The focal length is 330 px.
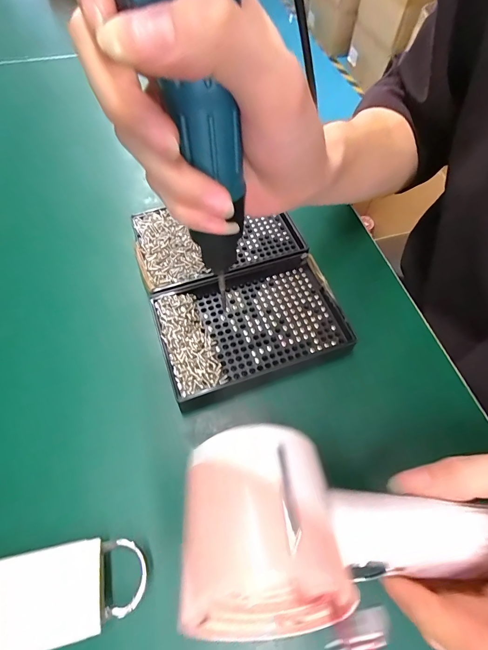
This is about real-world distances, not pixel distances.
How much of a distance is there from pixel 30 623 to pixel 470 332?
1.085ft

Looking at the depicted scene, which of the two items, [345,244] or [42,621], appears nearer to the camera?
[42,621]

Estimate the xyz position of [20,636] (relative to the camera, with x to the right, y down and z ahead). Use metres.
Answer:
(-0.107, 0.149, 0.159)

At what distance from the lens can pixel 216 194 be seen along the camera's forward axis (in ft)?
0.464

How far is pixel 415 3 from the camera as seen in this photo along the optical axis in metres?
1.512

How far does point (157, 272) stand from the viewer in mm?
262

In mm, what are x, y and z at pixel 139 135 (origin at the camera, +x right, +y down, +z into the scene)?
(-38, -70, 123)

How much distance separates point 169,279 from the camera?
26.1 cm

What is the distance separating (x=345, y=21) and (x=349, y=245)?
261.1 cm

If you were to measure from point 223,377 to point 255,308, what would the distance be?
0.205 ft

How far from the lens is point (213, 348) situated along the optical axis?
0.243 metres

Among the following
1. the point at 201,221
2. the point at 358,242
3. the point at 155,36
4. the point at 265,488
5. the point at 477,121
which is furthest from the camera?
the point at 358,242

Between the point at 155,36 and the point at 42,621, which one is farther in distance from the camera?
the point at 42,621

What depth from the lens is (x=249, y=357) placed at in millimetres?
241

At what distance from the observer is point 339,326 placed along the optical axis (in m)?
0.257

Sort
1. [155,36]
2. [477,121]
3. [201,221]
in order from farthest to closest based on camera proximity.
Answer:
1. [477,121]
2. [201,221]
3. [155,36]

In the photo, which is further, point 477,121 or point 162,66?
point 477,121

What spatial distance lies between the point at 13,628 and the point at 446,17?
424mm

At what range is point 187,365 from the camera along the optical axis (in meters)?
0.226

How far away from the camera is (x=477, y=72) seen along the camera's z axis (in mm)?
211

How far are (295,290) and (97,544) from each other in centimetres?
21.1

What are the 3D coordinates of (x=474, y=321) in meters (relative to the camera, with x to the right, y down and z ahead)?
(0.178, -0.002, 0.257)
